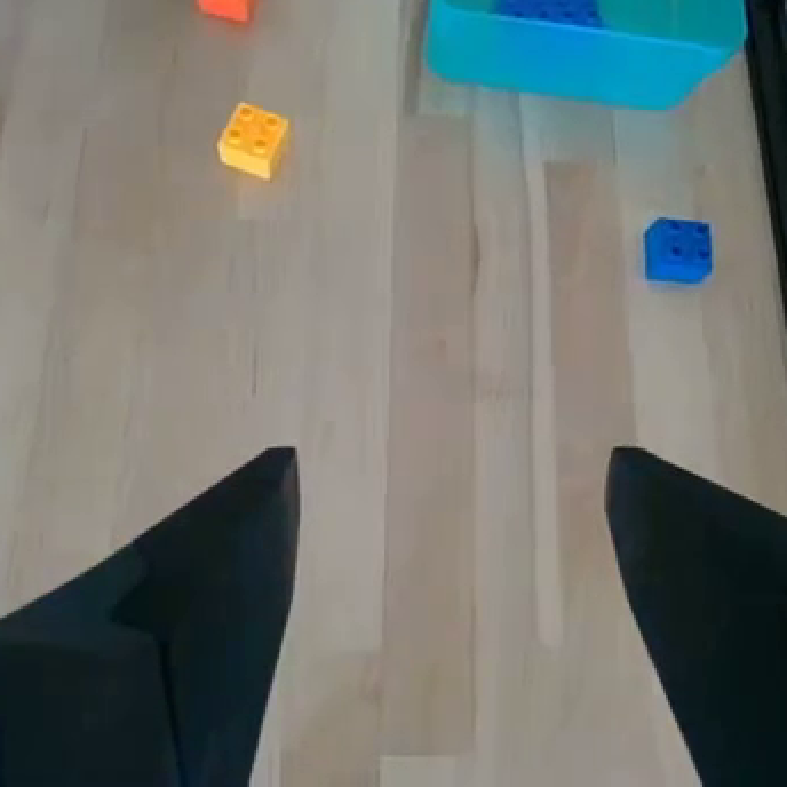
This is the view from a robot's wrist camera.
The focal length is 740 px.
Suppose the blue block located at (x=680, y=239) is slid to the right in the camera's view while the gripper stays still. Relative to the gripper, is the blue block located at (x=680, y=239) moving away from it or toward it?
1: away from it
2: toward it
1

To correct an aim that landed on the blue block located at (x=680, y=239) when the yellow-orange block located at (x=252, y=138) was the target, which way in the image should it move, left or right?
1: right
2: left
2

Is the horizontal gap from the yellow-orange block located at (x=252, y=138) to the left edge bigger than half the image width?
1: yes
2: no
2

